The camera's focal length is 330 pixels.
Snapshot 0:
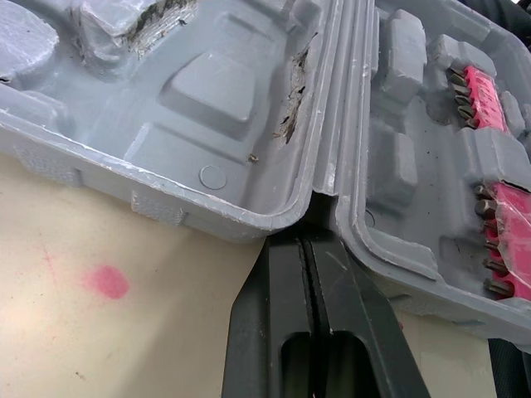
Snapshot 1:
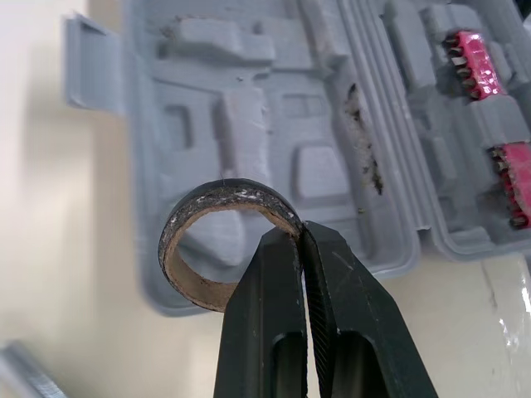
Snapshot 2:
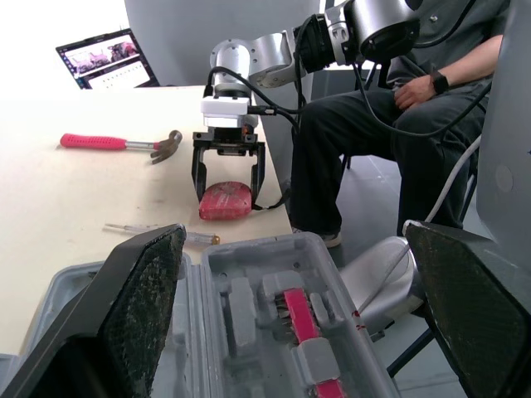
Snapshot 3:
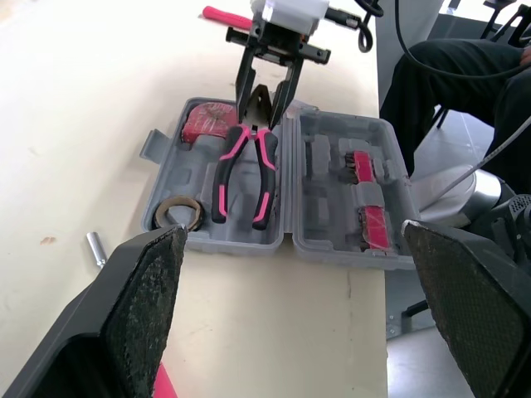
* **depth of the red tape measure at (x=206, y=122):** 349 millimeters
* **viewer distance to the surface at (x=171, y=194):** 302 millimeters
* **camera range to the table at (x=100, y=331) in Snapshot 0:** 81 millimeters
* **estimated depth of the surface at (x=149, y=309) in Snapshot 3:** 73 millimeters
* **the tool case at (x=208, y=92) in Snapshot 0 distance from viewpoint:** 109 millimeters
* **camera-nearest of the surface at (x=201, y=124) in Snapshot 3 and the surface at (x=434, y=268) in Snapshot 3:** the surface at (x=434, y=268) in Snapshot 3
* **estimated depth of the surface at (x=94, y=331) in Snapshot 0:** 81 millimeters
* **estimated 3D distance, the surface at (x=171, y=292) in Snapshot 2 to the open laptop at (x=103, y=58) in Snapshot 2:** 1077 millimeters
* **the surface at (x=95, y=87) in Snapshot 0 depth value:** 99 millimeters
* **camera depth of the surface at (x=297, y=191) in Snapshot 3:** 310 millimeters
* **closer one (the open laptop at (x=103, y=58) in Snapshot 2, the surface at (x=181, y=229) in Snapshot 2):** the surface at (x=181, y=229) in Snapshot 2
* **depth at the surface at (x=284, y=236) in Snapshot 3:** 292 millimeters
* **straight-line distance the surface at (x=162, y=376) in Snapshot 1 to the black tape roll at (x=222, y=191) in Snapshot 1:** 96 millimeters
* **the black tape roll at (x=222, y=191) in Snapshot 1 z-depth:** 83 millimeters
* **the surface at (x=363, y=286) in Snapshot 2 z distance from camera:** 448 millimeters
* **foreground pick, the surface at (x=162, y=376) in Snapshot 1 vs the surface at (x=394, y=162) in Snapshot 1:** the surface at (x=162, y=376) in Snapshot 1
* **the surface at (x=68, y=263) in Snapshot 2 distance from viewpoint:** 329 millimeters
